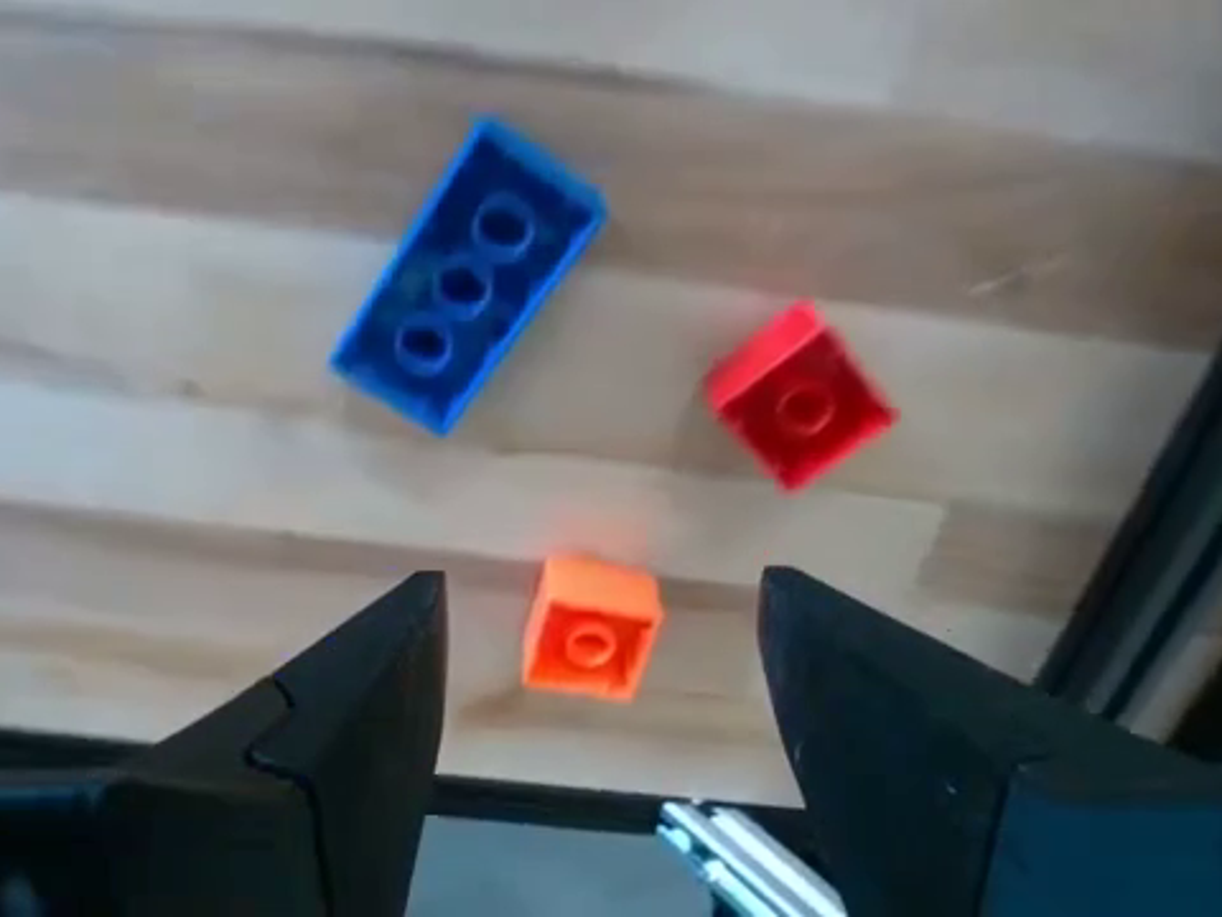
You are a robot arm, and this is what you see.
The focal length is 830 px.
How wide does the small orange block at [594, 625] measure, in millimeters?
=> 35 millimeters
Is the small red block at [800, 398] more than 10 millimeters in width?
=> yes
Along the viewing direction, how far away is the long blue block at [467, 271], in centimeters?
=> 18 centimeters
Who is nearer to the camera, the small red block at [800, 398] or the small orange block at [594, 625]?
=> the small red block
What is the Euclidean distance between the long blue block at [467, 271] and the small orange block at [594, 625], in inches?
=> 4 inches
